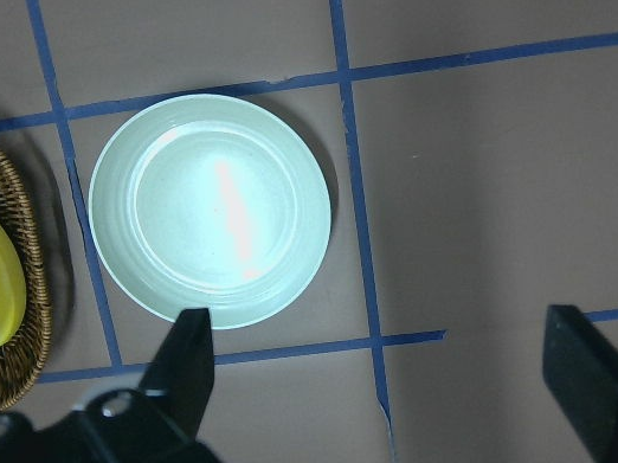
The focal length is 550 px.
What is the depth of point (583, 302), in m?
0.487
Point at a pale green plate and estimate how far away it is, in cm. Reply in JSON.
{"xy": [211, 207], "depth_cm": 46.8}
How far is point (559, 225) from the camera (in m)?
0.472
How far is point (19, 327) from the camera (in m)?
0.476
